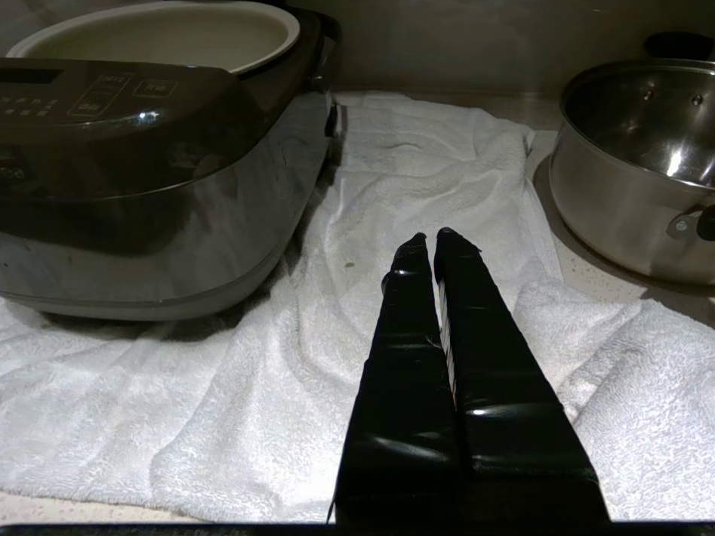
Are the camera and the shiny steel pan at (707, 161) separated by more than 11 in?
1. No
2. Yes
2.

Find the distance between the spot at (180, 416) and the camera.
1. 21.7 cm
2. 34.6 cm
2.

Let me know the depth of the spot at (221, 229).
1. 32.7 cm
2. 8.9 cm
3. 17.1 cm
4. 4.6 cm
1.

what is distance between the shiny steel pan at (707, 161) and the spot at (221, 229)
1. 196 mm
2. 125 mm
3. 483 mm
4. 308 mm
3.

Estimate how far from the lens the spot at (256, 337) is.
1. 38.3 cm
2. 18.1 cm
1.

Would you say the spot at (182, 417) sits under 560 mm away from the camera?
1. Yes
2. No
1.

